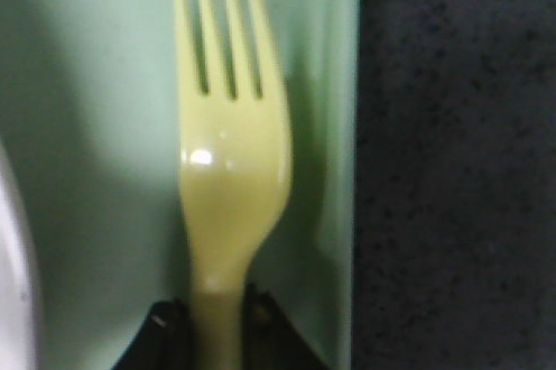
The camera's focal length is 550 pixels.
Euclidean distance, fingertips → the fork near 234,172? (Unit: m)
0.04
